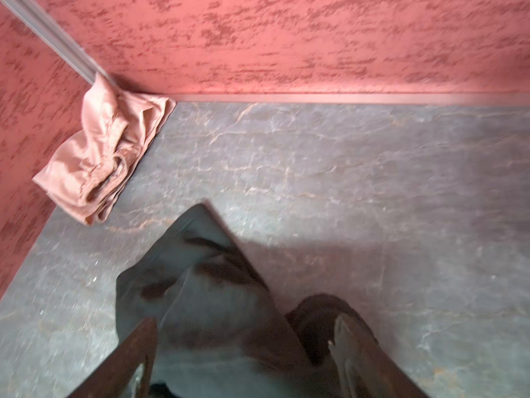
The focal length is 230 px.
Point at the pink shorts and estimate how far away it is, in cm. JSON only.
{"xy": [103, 152], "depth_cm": 50.7}
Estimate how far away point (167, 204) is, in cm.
43.0
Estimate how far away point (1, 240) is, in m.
0.538
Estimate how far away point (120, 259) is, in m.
0.422
